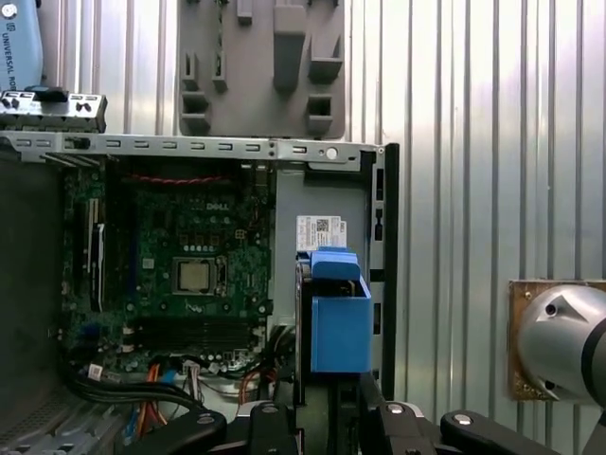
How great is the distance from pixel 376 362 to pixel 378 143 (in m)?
0.28

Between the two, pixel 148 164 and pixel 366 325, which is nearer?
pixel 366 325

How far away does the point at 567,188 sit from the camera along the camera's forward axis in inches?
19.72

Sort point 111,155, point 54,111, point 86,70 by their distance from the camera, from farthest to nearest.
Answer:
point 86,70
point 54,111
point 111,155

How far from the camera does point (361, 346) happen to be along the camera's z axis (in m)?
0.12

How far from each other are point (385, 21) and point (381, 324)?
1.306ft

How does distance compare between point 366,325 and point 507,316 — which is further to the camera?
point 507,316

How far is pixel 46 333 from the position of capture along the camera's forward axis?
0.42 meters

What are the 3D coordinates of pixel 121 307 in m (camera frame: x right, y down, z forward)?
(-0.216, 0.090, 0.443)

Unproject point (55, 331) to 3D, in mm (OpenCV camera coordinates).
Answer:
(-288, 116, 431)

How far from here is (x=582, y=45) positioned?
1.662 feet

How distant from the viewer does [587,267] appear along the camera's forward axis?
1.644 feet

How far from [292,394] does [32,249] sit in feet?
1.26

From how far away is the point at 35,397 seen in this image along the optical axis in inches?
15.65

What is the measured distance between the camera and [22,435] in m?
0.34

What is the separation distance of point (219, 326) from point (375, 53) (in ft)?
1.31

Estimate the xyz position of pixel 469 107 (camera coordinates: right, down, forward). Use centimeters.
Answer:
(22.1, -16.5, 49.4)

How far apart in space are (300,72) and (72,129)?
0.27m

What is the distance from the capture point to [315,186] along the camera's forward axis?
0.32m

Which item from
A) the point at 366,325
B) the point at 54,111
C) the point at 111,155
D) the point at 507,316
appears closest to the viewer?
the point at 366,325

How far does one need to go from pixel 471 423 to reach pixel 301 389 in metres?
0.05

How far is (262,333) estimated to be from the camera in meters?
0.45

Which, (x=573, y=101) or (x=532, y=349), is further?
(x=573, y=101)
